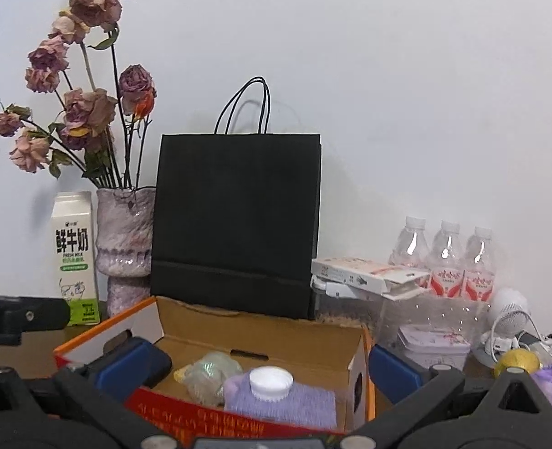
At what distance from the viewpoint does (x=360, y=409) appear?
0.932 ft

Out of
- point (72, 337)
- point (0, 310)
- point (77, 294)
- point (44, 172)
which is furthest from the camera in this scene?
point (44, 172)

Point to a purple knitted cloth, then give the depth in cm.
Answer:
[282, 404], 27.3 cm

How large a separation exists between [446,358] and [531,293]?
0.264 metres

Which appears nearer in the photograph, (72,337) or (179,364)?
(179,364)

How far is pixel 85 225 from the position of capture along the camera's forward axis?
0.505 m

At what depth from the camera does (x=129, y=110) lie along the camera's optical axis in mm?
433

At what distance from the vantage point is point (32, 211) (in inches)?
27.81

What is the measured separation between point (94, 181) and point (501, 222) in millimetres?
713

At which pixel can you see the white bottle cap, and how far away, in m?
(271, 382), 0.287 m

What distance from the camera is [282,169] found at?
45.6cm

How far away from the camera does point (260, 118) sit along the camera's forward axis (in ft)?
1.874

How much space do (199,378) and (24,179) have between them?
2.463 feet

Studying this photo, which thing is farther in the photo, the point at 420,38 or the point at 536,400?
the point at 420,38

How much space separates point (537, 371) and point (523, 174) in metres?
0.346

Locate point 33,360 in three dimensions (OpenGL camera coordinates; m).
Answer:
(-0.355, -0.187, -0.370)

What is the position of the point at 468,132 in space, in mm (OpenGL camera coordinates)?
(331, 166, -502)

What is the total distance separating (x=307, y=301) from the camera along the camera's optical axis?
0.461 metres

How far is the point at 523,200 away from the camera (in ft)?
1.597
